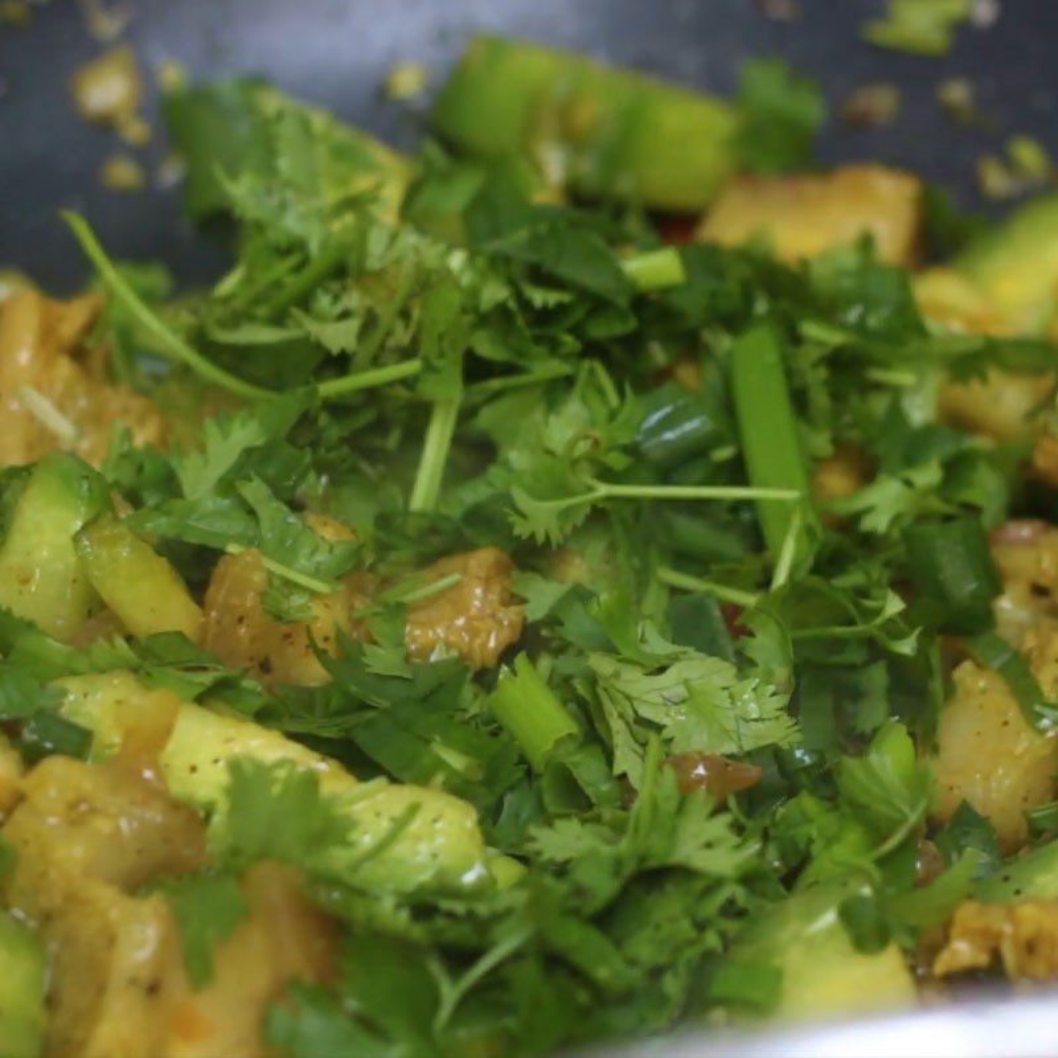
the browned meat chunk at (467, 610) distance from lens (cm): 25.9
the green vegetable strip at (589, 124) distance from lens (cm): 34.6
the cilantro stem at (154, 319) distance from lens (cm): 28.2
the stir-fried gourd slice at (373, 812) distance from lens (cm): 23.8
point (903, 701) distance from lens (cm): 26.9
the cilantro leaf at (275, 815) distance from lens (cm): 23.1
